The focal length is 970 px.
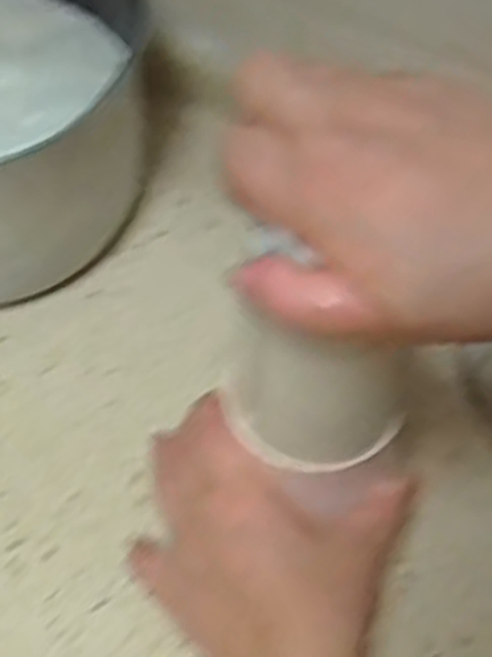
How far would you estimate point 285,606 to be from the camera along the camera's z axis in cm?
38.2

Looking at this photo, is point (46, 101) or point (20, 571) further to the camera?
point (46, 101)

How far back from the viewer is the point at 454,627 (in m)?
0.501

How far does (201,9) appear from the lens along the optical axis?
0.652 meters

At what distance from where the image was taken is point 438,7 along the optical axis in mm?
550

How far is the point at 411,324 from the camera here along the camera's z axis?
291 millimetres

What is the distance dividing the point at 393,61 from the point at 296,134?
314 mm

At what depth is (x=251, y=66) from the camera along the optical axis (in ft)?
1.044

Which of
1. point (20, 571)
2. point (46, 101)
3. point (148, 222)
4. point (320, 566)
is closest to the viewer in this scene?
point (320, 566)

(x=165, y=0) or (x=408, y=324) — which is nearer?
(x=408, y=324)

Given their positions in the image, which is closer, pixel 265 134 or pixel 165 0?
pixel 265 134

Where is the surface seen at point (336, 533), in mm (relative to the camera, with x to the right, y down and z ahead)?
(37, 85, 407)

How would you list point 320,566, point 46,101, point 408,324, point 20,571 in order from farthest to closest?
1. point 46,101
2. point 20,571
3. point 320,566
4. point 408,324

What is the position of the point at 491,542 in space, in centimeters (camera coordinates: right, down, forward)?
(12.9, 11.3, 52.4)

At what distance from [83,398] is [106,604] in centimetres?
12.2

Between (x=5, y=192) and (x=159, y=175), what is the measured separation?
0.605 ft

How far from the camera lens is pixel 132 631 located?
0.483m

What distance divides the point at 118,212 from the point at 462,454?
0.250 metres

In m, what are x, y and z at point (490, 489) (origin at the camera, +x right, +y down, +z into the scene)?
(0.132, 0.088, 0.539)

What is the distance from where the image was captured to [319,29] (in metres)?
0.609

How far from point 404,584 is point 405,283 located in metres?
0.272

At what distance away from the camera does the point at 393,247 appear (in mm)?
289

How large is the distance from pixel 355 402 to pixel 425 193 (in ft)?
0.471
